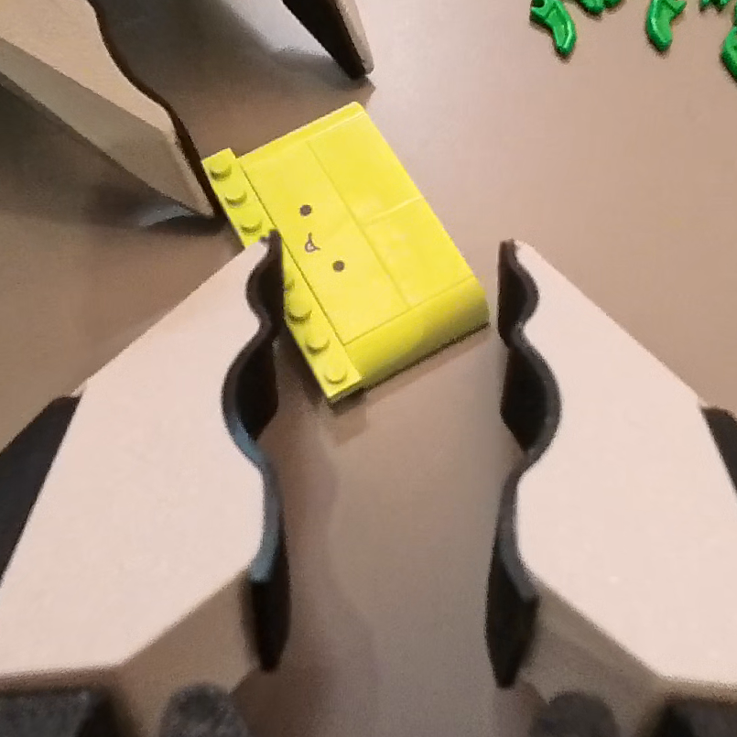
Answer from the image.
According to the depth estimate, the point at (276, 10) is 19 cm from the camera.
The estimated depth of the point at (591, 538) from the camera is 8 cm.
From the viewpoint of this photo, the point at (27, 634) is 7 cm away.
